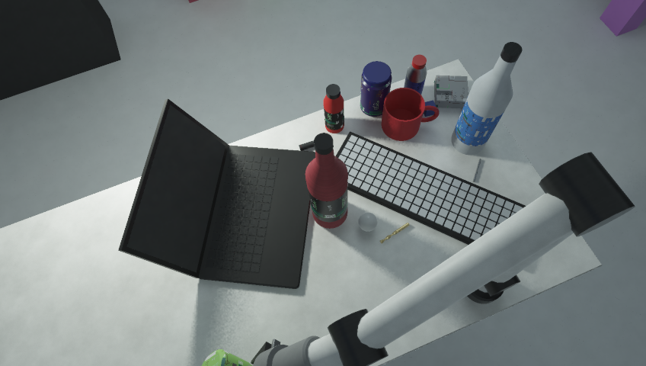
How far off is the box at (450, 91) from the ball at (367, 221), in m? Answer in JSON. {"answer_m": 0.382}
How far off is the bottle at (334, 109) from the laptop at (219, 207), in m? Answer in JSON. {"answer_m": 0.324}
How far off is the spot at (191, 316) from the spot at (100, 117), in m? Answer in JSON. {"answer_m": 1.430}
How far off is the spot at (212, 299) from the spot at (336, 44), in m? Answer in JSON. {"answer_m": 1.512}
How far off is the spot at (301, 181) from the spot at (254, 149), in m? Answer in JSON. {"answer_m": 0.137}
